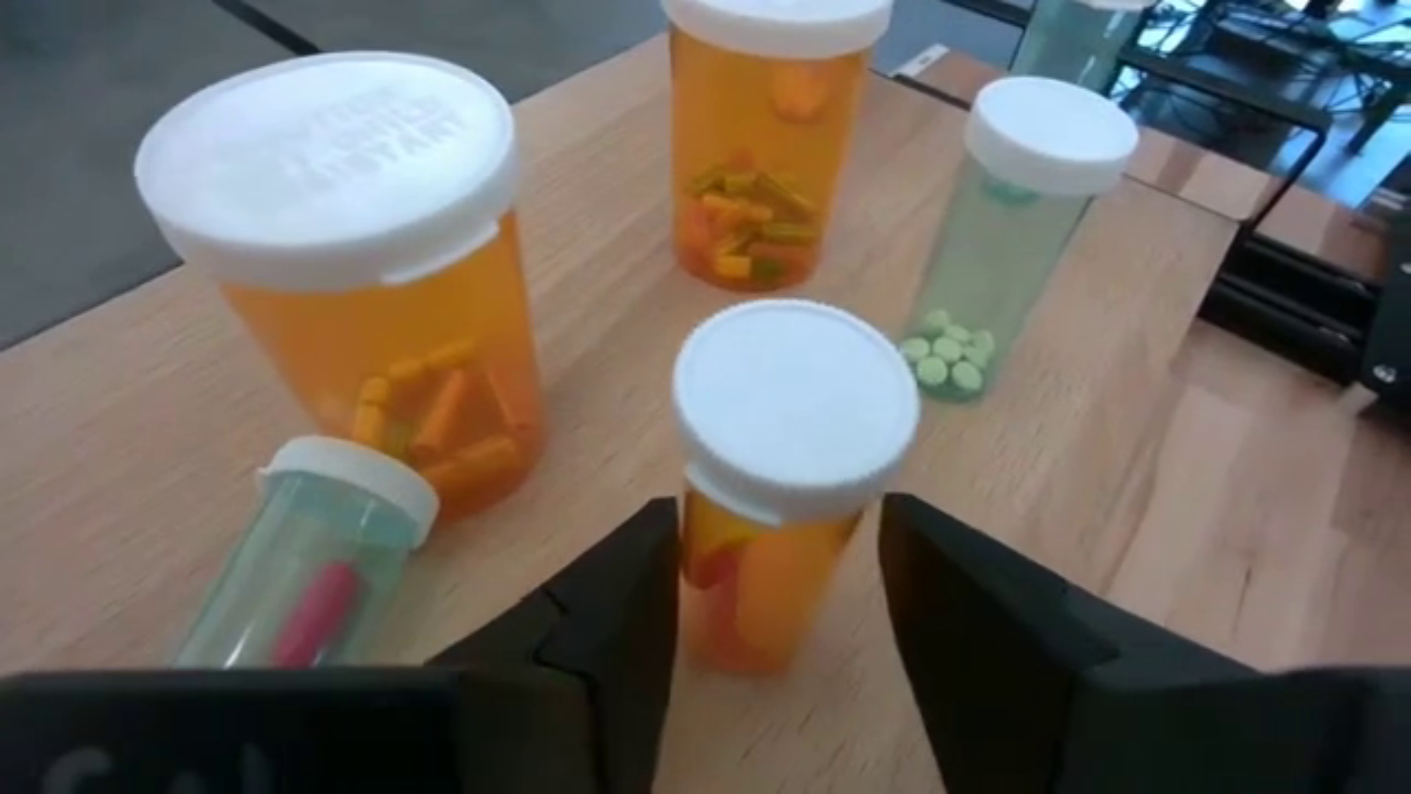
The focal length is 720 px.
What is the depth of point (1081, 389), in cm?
16.1
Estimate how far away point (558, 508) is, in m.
0.134
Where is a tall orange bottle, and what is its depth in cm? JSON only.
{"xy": [772, 133], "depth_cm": 14.1}
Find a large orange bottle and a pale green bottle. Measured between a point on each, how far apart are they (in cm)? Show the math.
Large orange bottle: at (356, 265), depth ≈ 8.2 cm
Pale green bottle: at (1004, 230), depth ≈ 12.4 cm
Gap in the image plane ≈ 9.3 cm
Depth gap = 12.4 − 8.2 = 4.2 cm
Straight-line distance = √(gap in the image plane² + depth gap²) = √(9.3² + 4.2²) = 10.2 cm
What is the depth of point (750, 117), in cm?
13.9
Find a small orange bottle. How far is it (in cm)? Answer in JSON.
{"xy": [783, 512], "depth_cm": 7.2}
